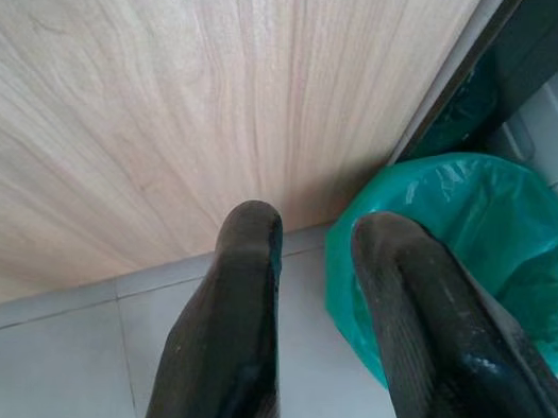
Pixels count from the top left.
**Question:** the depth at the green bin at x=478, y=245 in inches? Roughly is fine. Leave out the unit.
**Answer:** 21

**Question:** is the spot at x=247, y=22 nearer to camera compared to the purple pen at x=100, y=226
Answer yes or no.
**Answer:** No purple pen in view

